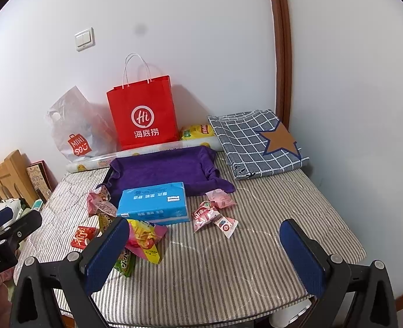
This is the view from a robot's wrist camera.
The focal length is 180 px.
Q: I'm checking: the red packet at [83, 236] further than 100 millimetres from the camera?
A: yes
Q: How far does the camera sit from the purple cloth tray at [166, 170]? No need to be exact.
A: 563 millimetres
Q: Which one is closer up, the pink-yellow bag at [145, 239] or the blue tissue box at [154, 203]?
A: the pink-yellow bag
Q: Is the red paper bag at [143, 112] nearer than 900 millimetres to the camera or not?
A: yes
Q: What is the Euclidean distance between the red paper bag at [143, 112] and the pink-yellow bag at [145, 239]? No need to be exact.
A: 443 millimetres
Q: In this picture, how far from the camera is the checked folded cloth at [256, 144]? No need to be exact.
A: 582 millimetres
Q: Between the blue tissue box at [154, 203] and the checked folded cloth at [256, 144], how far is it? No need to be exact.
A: 386 millimetres
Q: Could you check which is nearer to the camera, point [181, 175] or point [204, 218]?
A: point [204, 218]
